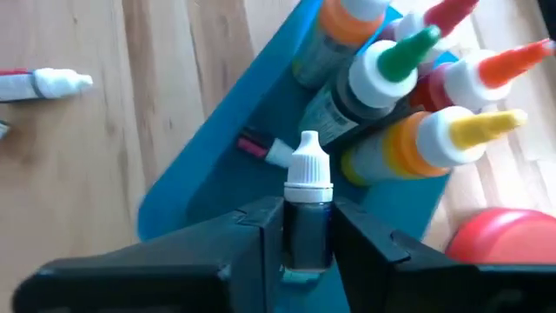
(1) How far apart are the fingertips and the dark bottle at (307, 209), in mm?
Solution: 15 millimeters.
